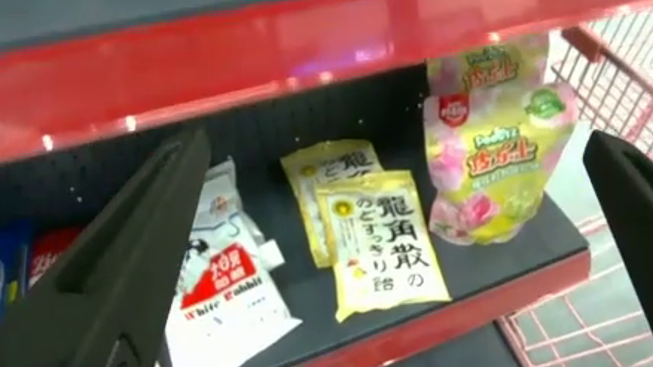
From this photo, how wide is the snack bags near <380, 234>? I need it in centimetres. Answer in a sentence.
=> In reality, the snack bags near <380, 234> is 12.3 cm wide.
What depth would a depth sensor at the camera report for the snack bags near <380, 234>? I need it in centimetres. Answer in a sentence.
=> Measured from the camera, the snack bags near <380, 234> is 59.5 cm away.
